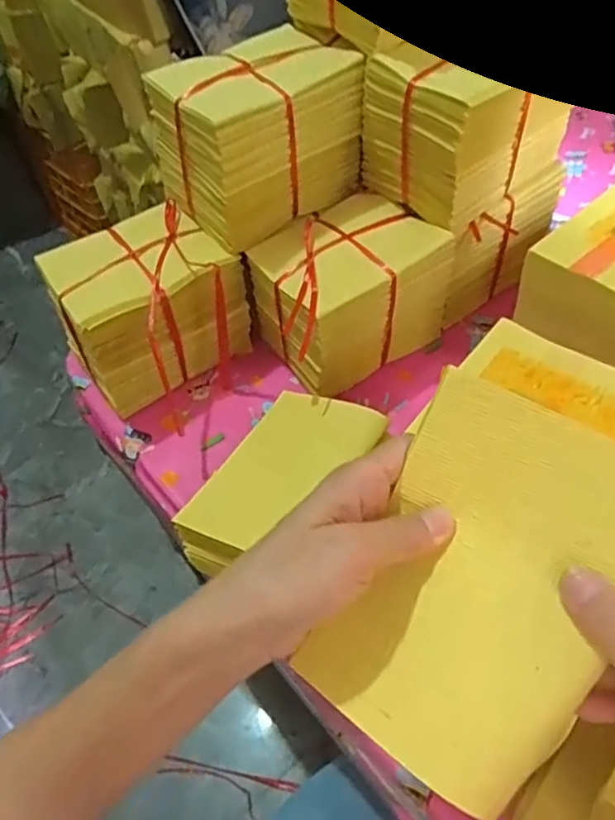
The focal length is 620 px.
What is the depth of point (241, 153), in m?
0.53
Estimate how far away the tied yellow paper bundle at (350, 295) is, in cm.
63.0
